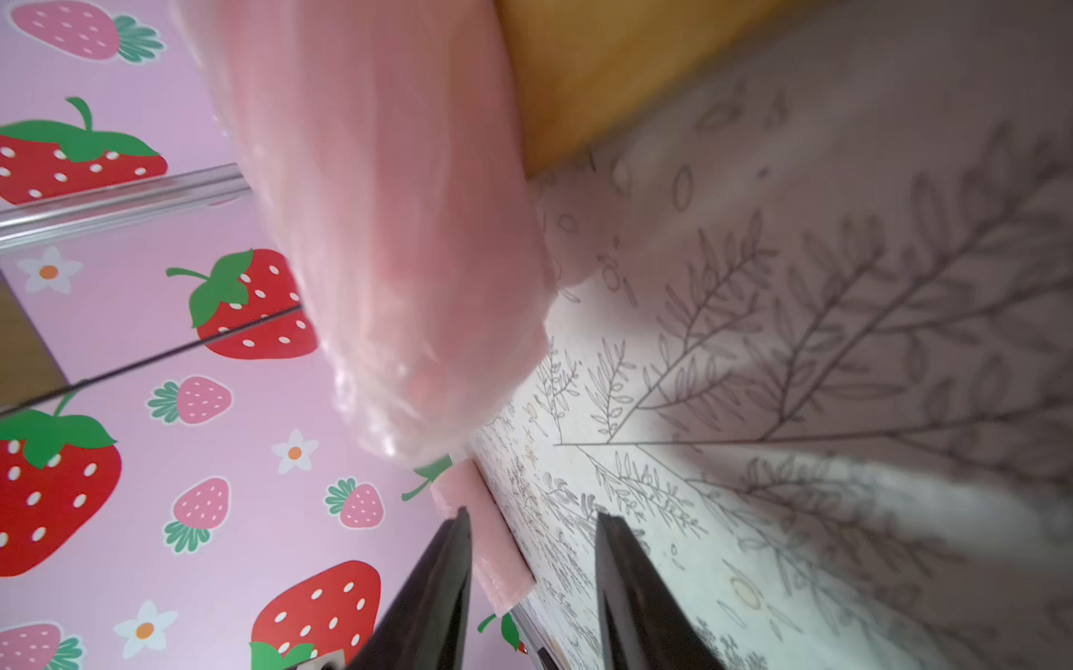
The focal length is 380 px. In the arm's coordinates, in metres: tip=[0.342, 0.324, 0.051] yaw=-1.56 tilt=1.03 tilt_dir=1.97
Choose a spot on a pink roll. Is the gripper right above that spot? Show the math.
Pink roll: at (460, 489)
Where the gripper would land: (649, 454)
Gap right in the image ≈ -0.143 m
Gap up in the image ≈ -0.270 m
Image right, in the arm's axes = (cos(yaw), sin(yaw)) = (cos(-1.56), sin(-1.56)) = (0.011, -1.000)
Image up, in the arm's axes = (-sin(yaw), cos(yaw)) = (1.000, 0.011)
Move = gap right × image right + gap up × image up = -0.143 × (0.011, -1.000) + (-0.270) × (1.000, 0.011) = (-0.272, 0.140) m
Goal = tip + move = (0.342, 0.324) + (-0.272, 0.140) = (0.070, 0.464) m
Length of the move = √((-0.272)² + 0.140²) = 0.306 m
Lined up (within 0.02 m)? 0.306 ≥ 0.02, so no
